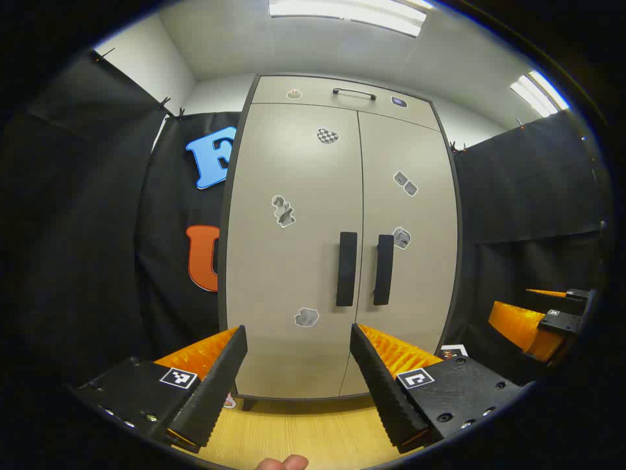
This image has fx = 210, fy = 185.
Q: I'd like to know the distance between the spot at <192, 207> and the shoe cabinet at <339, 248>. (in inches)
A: 27.3 in
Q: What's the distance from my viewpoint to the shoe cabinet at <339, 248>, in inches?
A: 13.5 in
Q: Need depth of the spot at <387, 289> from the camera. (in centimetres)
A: 33.7 cm
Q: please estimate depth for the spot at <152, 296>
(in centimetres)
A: 63.0 cm
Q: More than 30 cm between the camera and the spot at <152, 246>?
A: yep
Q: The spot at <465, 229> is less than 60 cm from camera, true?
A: nope
